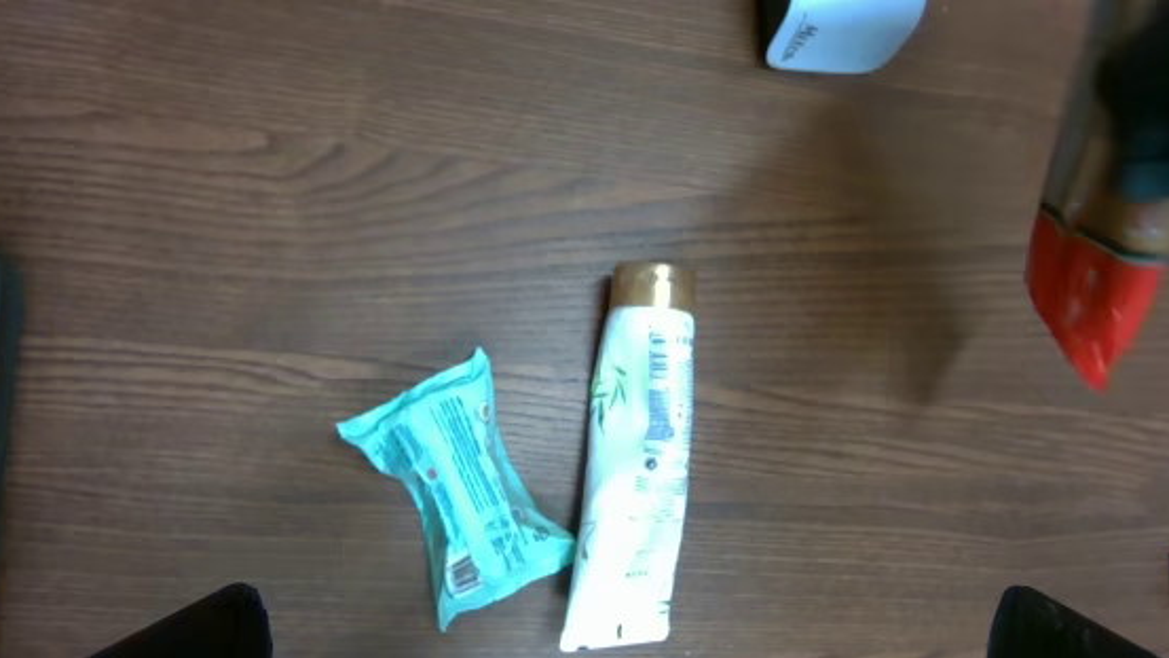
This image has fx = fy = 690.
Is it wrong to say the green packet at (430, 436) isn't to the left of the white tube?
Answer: yes
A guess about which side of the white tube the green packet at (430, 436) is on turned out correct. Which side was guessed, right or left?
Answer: left
